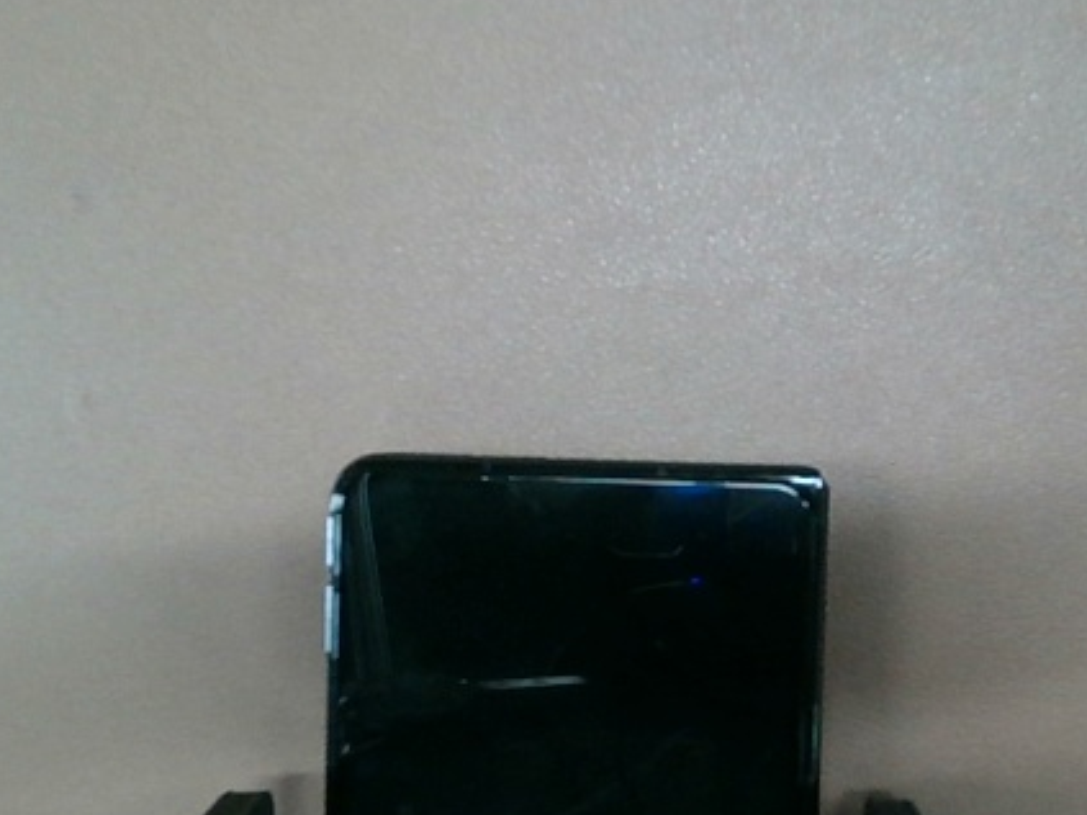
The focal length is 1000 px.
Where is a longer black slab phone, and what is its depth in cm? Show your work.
Position in the image: (571, 703)
Edges: (327, 751), (818, 756)
Size in the image = √((818 − 327)² + (756 − 751)²) = 491 px
Real size ≈ 6.9 cm
Distance from the camera = focal length × real size / size in the image = 1000 × 6.9 / 491 = 14.1 cm
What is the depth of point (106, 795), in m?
0.156
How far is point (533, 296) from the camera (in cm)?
14.9
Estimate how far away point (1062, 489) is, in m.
0.144
